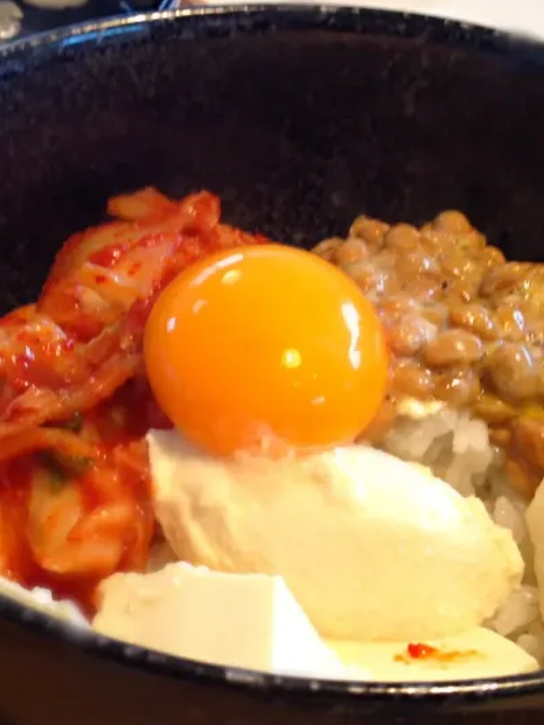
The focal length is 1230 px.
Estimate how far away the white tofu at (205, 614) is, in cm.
15.4
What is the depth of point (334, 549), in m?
0.18
